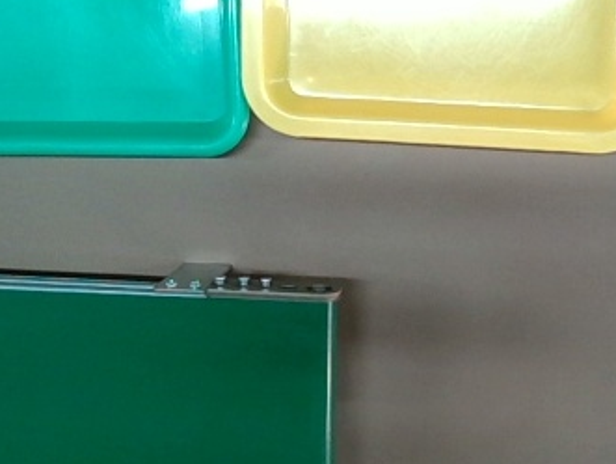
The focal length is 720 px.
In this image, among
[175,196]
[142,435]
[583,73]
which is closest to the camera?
[583,73]

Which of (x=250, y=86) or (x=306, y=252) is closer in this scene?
(x=250, y=86)

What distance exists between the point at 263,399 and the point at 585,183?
0.259 metres

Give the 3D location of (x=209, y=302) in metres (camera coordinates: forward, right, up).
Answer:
(0.461, -0.059, -0.044)

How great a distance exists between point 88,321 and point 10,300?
5.0 cm

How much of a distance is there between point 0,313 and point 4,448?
0.305ft

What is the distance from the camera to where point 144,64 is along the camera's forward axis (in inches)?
19.90

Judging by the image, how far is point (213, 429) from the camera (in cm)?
48.0

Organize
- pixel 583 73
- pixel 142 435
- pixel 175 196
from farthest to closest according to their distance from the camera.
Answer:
pixel 175 196
pixel 142 435
pixel 583 73

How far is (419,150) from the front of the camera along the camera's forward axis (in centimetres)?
48.6

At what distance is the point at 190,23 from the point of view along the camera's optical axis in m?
0.494

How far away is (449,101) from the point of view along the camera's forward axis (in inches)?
18.70

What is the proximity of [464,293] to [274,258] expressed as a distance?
137 millimetres

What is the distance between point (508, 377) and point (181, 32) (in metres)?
0.330

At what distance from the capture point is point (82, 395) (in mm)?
487

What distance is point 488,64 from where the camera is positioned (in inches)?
18.34

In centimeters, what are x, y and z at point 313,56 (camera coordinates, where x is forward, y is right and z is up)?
(48.5, 0.5, 11.6)

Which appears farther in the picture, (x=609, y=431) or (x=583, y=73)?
(x=609, y=431)

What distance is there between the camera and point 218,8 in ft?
1.598

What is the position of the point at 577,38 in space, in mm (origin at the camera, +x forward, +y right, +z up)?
(452, 176, 127)

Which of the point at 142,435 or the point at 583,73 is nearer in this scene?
the point at 583,73

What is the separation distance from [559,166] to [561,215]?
0.034 metres

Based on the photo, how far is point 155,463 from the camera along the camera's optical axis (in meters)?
0.490
